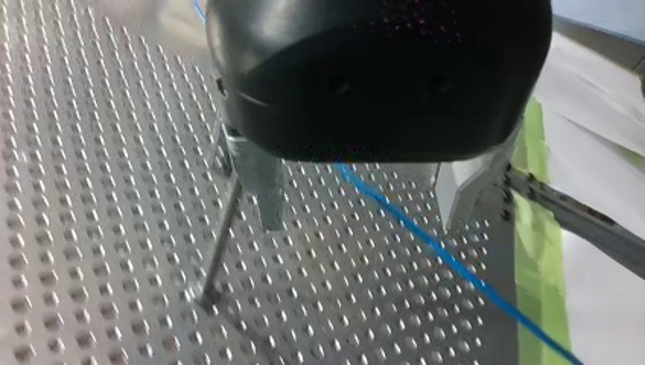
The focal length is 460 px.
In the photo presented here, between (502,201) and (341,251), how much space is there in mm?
219

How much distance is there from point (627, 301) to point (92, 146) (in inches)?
19.53

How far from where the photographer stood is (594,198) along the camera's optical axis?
1.864 feet

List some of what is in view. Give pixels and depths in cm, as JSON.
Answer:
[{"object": "thin upright metal post", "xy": [219, 244], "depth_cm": 26.4}]

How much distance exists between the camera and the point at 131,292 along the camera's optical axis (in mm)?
282

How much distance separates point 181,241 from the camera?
1.046ft

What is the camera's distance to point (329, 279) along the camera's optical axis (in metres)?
0.34

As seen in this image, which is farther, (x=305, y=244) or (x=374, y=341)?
(x=305, y=244)

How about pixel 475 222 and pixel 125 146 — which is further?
pixel 475 222

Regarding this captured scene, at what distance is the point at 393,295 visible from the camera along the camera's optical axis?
1.155 feet

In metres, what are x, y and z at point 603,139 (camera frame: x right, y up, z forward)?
(0.417, 0.088, 0.703)

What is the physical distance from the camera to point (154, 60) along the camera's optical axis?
44.1 centimetres

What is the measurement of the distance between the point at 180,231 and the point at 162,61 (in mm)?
204

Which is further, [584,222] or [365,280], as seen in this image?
[584,222]

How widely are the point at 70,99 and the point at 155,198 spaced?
11.8 cm

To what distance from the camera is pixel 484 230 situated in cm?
44.6

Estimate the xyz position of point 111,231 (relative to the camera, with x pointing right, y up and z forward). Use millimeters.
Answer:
(-142, -23, 305)

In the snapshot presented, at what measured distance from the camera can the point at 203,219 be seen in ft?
1.11
